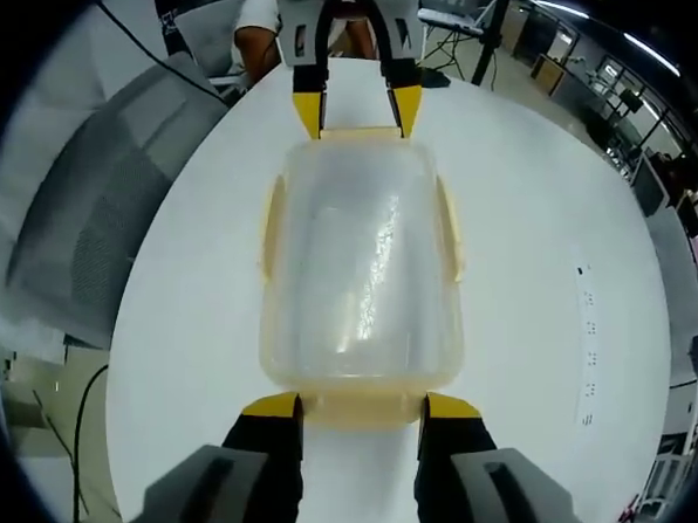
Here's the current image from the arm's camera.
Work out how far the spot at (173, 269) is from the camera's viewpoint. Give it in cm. Approx. 22.1 centimetres
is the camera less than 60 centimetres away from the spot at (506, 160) Yes
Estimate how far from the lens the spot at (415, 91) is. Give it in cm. Approx. 14.3 centimetres
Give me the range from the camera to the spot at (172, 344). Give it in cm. Approx. 18.9 centimetres
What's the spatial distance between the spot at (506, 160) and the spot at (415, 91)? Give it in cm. Approx. 26.7 centimetres
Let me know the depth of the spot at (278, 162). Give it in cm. Approx. 28.5 centimetres
